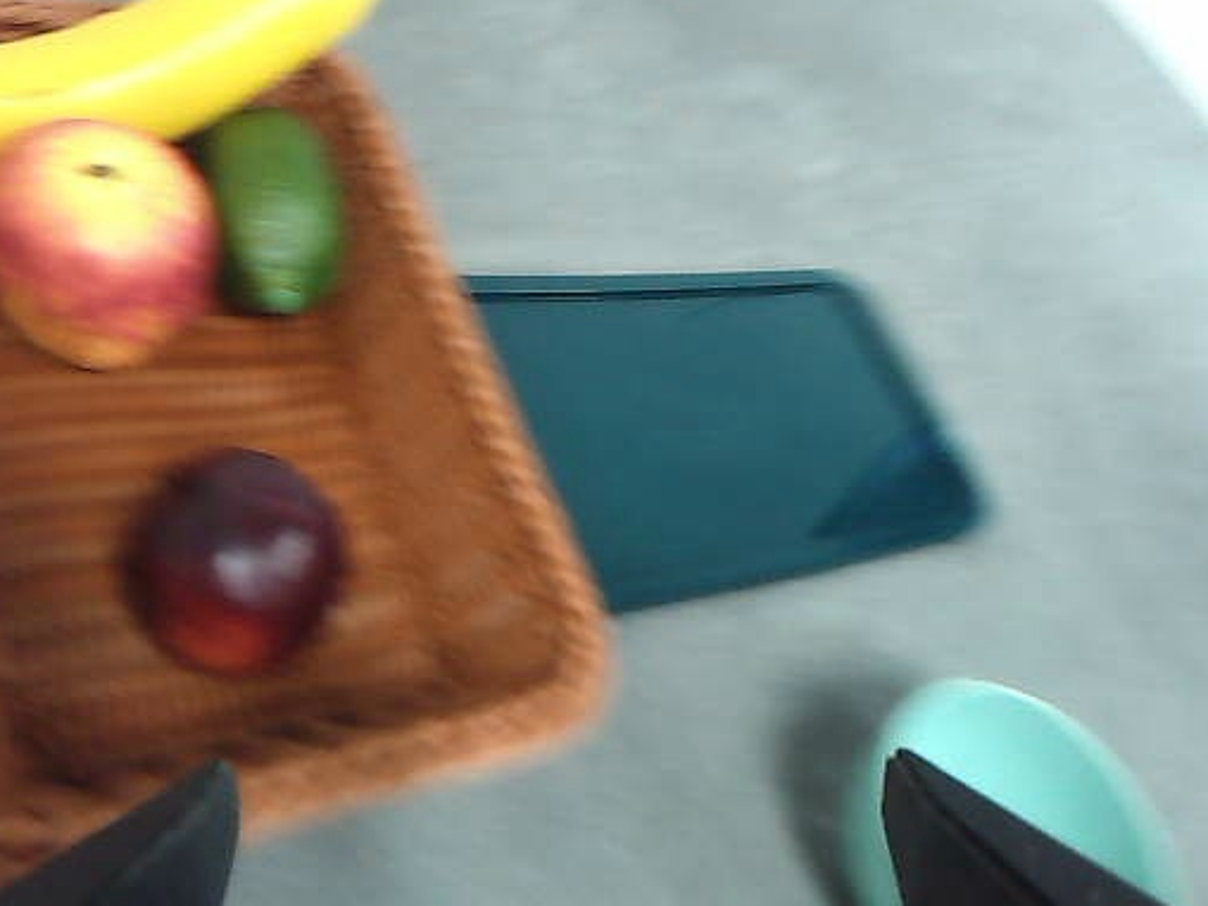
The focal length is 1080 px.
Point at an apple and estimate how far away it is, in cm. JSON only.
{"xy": [98, 241], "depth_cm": 31.8}
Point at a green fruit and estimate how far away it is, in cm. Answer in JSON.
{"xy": [279, 205], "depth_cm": 36.9}
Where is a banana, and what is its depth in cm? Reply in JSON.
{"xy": [84, 63], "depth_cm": 35.2}
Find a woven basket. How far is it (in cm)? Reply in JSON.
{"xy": [502, 552], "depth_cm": 35.1}
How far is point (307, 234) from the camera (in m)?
0.374
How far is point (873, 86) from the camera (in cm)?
71.7
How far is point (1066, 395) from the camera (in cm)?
62.1
